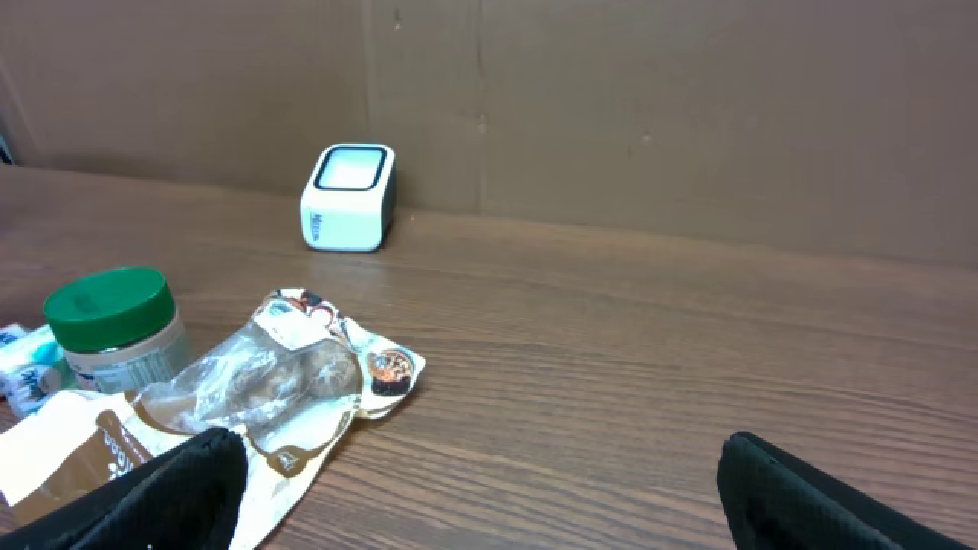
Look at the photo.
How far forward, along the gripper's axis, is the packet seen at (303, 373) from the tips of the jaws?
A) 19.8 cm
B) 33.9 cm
A)
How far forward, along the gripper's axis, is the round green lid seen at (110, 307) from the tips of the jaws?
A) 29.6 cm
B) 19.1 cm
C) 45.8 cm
B)
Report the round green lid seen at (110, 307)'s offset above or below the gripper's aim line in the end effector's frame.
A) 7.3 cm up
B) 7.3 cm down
B)
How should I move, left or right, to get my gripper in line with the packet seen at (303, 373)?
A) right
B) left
B)
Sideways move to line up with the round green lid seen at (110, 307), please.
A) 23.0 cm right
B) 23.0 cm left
B)
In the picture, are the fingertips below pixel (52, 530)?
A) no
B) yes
A)
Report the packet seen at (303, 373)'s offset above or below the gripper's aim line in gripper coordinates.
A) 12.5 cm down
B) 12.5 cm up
A)
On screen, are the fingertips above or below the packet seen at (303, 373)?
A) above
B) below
B)
